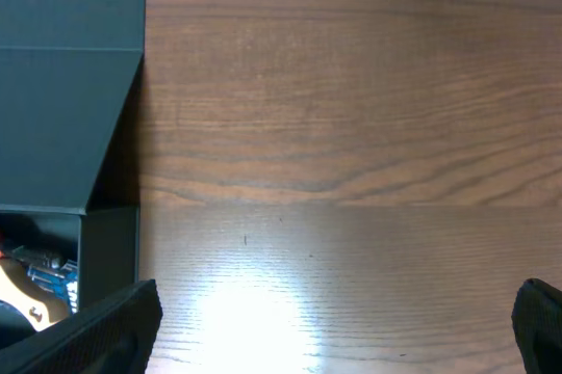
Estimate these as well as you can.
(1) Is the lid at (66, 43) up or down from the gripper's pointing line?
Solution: Up.
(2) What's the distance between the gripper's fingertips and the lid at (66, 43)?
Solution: 43.0 centimetres.
